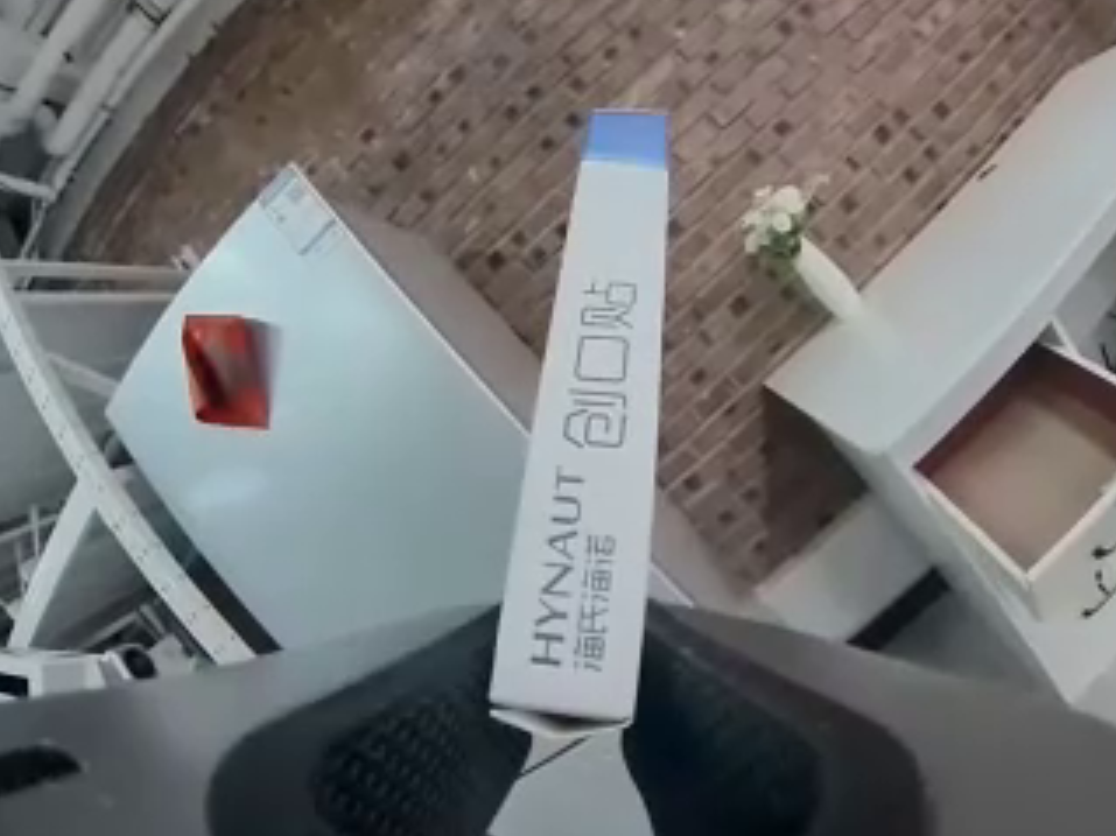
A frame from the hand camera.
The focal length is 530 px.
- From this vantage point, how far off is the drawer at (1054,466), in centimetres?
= 61.1
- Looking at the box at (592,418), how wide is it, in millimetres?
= 24
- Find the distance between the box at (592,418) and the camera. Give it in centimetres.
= 10.0
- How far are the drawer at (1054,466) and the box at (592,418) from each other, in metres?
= 0.860
